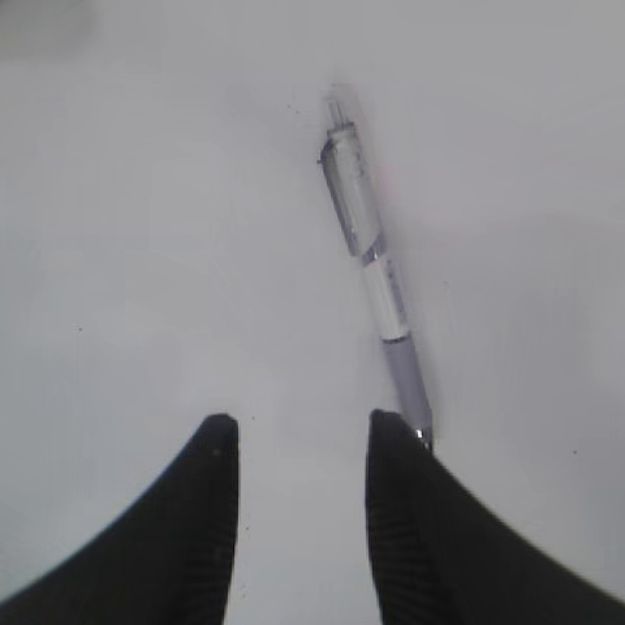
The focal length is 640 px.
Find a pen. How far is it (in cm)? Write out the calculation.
Location: (376, 267)
Edge pixels: (325, 106), (431, 444)
Span in pixels = sqrt((431 - 325)**2 + (444 - 106)**2) = 354 px
Real span ~ 14.0 cm
Depth = focal length * real span / span in pixels = 640 * 14.0 / 354 = 25.3 cm
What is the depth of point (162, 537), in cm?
7.8
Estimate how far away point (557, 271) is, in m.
0.25
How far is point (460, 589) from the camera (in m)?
0.07
